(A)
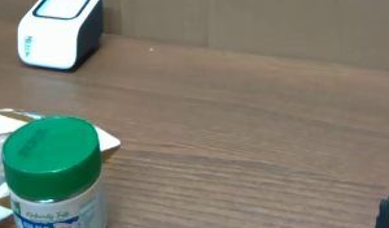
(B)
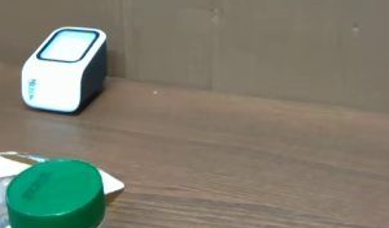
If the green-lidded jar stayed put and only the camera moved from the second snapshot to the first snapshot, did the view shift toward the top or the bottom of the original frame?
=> the bottom
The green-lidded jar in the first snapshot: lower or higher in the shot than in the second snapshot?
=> higher
